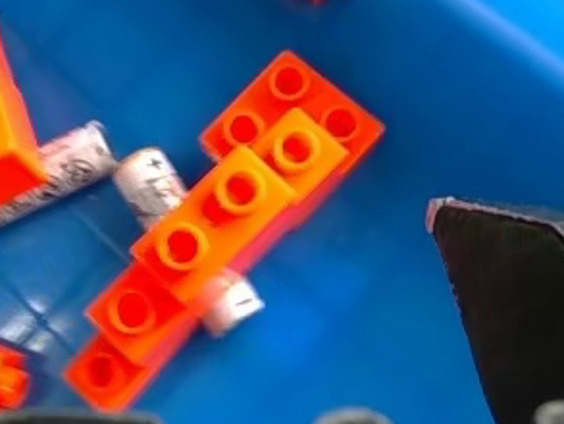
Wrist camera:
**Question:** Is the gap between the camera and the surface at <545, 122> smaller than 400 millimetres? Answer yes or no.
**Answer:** yes

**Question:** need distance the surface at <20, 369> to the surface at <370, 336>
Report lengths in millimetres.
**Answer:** 83

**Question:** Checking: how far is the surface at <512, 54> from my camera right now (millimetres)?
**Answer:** 190

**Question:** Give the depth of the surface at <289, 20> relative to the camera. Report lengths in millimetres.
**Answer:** 196

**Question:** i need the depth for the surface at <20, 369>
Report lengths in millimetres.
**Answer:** 178

